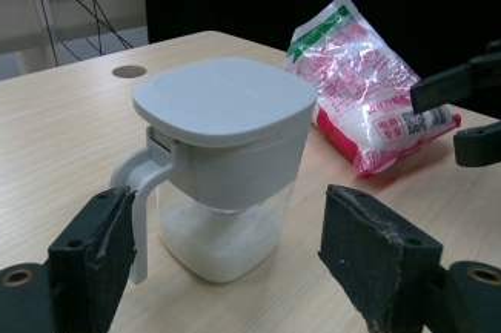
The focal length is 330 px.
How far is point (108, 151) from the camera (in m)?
0.322
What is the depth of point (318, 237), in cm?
24.5
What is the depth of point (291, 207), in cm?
26.8
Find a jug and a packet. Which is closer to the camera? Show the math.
Jug: at (223, 108), depth ~ 15.1 cm
Packet: at (340, 56), depth ~ 35.3 cm
Depths: 15.1 < 35.3
Closer to the camera: jug
